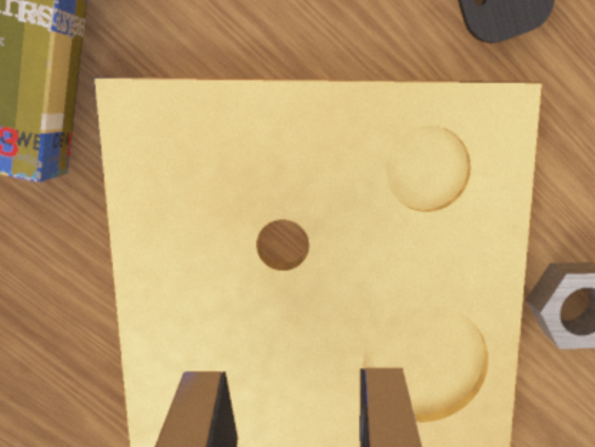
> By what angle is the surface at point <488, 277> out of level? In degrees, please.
Approximately 0°.
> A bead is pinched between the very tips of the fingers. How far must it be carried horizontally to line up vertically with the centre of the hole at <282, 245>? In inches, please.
Approximately 1 inch.
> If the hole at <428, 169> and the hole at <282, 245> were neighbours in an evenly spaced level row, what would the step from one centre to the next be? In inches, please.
Approximately 2 inches.
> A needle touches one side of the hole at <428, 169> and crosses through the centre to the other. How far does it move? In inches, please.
Approximately 1 inch.
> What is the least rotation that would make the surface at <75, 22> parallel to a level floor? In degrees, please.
Approximately 90°.
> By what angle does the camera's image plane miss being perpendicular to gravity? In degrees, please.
Approximately 12°.
